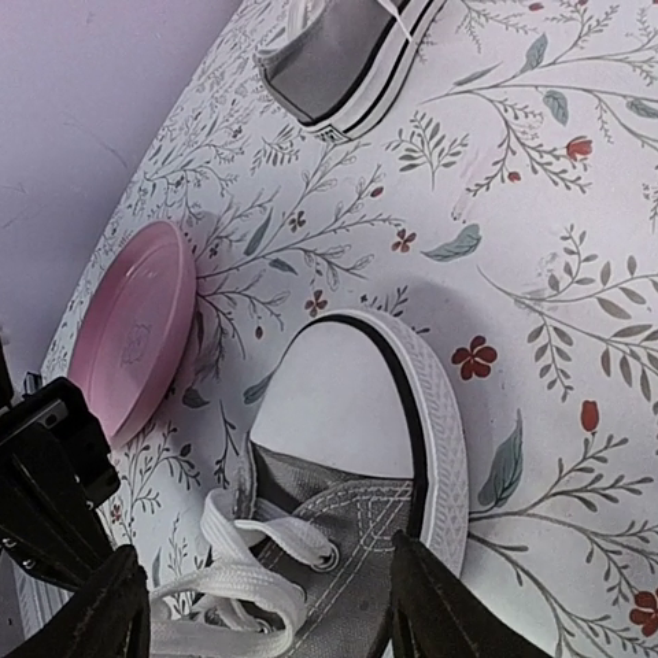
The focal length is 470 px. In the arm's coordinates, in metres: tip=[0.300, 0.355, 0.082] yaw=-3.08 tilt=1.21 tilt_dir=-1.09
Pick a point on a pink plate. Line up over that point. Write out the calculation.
Pink plate: at (133, 332)
Spot straight below the gripper: (374, 566)
Offset right in the picture ≈ -0.228 m
Offset up in the picture ≈ 0.200 m
Picture right, in the arm's axes = (cos(yaw), sin(yaw)) = (cos(-3.08), sin(-3.08)) = (-0.998, -0.062)
Picture up, in the arm's axes = (-sin(yaw), cos(yaw)) = (0.062, -0.998)
Move = offset right × picture right + offset up × picture up = -0.228 × (-0.998, -0.062) + 0.200 × (0.062, -0.998) = (0.240, -0.185) m
Goal = tip + move = (0.300, 0.355) + (0.240, -0.185) = (0.540, 0.170) m
Distance to move = √(0.240² + (-0.185)²) = 0.303 m
Lined up to begin with (within 0.02 m)? 0.303 ≥ 0.02, so no
